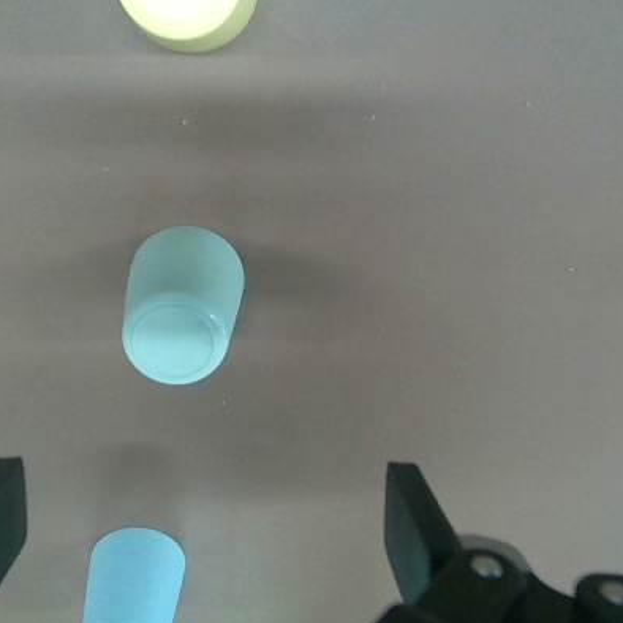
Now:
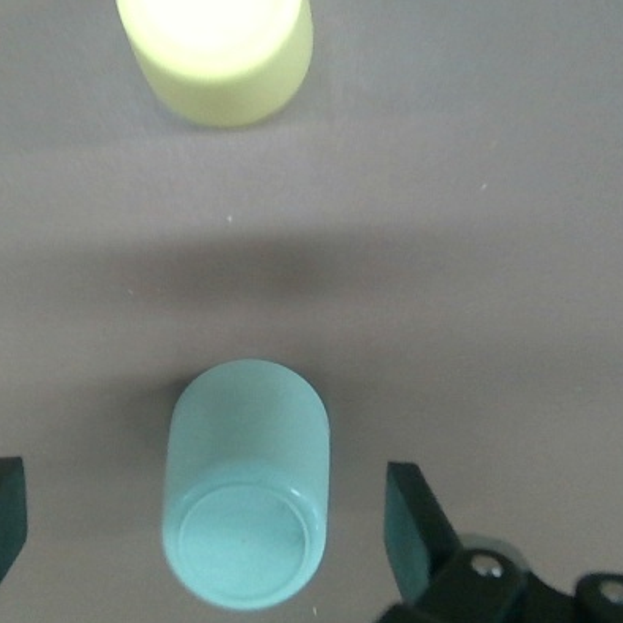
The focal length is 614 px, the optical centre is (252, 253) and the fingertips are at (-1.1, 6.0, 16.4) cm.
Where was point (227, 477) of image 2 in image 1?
[166, 301]
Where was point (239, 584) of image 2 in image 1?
[169, 368]
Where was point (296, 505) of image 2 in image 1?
[211, 323]
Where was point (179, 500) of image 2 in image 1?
[134, 313]
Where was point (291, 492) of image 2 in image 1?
[209, 315]
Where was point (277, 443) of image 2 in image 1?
[203, 283]
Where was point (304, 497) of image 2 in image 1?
[217, 319]
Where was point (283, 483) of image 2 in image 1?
[204, 308]
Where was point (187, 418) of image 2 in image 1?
[143, 261]
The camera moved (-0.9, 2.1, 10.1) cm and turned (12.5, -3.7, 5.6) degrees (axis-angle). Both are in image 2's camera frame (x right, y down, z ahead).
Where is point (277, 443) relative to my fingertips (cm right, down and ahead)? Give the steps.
In image 1: (203, 283)
Lens distortion: small
Corrected for the turn = (203, 283) rotated by (-12.5, 3.7, -5.6) degrees = (252, 423)
Disparity in x = 252 - 277 = -25 px
Pixels from centre = 252 - 252 = 0 px
Depth = (focal length * move right - pixels from centre * move ahead) / disparity = (614 * (-0.9) - 0 * 10.1) / (-25) = (-552.6 - 0) / (-25) = -552.6 / (-25) = 22.1 cm
Right of the camera = (x - centre x) * depth / focal length = (277 - 252) * 22.1 / 614 = 0.9 cm
Down from the camera = (y - centre y) * depth / focal length = (443 - 253) * 22.1 / 614 = 6.8 cm
Offset = (right, down, depth) - fingertips = (0.9, 6.8, 22.1) - (-1.1, 6.0, 16.4) = (2.0, 0.8, 5.7) cm
Between the fingers? no
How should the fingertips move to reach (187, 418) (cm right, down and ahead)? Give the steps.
In image 1: (143, 261)
Lens distortion: small, but the parallax is too slight for a reliable depth
Depth by eye: about 25.5 cm
Right of the camera = (x - centre x) * depth / focal length = (187 - 252) * 25.5 / 614 = -2.7 cm
Down from the camera = (y - centre y) * depth / focal length = (418 - 253) * 25.5 / 614 = 6.9 cm
Offset = (right, down, depth) - fingertips = (-2.7, 6.9, 25.5) - (-1.1, 6.0, 16.4) = (-1.6, 0.9, 9.1) cm
Between the fingers? no
